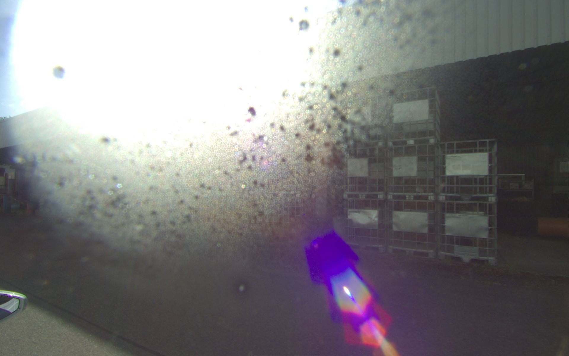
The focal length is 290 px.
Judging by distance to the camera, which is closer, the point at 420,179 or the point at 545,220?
the point at 420,179

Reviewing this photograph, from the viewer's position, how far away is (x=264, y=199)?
9.99 m

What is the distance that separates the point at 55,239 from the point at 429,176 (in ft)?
33.8

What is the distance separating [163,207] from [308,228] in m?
7.08

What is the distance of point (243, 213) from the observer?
8.63m

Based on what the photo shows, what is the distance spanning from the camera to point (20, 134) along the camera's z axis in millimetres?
17631

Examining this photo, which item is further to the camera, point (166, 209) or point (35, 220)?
point (35, 220)

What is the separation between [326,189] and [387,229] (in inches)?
87.3

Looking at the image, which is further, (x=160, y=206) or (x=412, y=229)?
(x=160, y=206)

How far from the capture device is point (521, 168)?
16.5 meters

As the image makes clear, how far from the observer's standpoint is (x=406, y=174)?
6279mm

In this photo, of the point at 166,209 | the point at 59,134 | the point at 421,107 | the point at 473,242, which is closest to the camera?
the point at 421,107

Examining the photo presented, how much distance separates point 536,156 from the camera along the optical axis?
16.2 m

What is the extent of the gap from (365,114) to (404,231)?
267cm

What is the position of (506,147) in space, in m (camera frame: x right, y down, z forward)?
(12.85, -1.99, 16.85)

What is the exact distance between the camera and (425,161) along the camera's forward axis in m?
7.44

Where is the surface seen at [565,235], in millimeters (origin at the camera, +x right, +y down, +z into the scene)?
(7706, 1381, 7979)

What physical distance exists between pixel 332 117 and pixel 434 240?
3993 mm

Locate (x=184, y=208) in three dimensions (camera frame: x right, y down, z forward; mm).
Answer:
(-3424, 826, 9952)

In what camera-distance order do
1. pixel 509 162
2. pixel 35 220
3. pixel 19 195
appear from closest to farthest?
1. pixel 35 220
2. pixel 509 162
3. pixel 19 195

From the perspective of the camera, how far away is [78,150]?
93.8 feet

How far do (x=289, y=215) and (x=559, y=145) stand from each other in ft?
53.2

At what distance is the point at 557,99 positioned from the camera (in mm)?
11099
